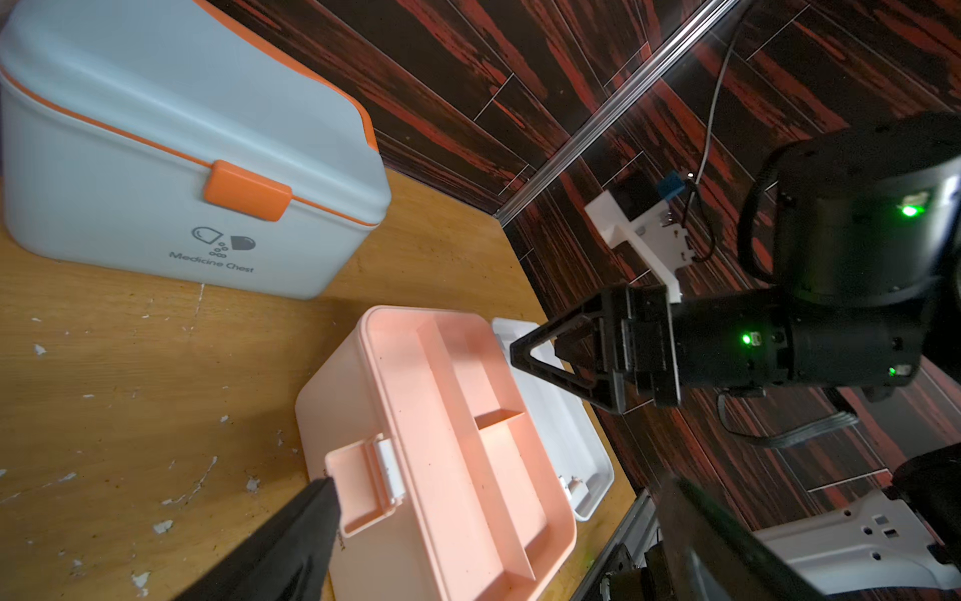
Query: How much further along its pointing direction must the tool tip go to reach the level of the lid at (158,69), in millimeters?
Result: The lid at (158,69) is 169 millimeters ahead.
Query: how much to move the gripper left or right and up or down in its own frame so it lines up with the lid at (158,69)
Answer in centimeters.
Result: You'd move 19.3 centimeters left and 11.4 centimeters up.
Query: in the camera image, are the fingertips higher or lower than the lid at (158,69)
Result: The fingertips are lower in the camera image.
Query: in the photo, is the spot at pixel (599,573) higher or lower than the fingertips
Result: In the photo, the spot at pixel (599,573) appears lower than the fingertips.
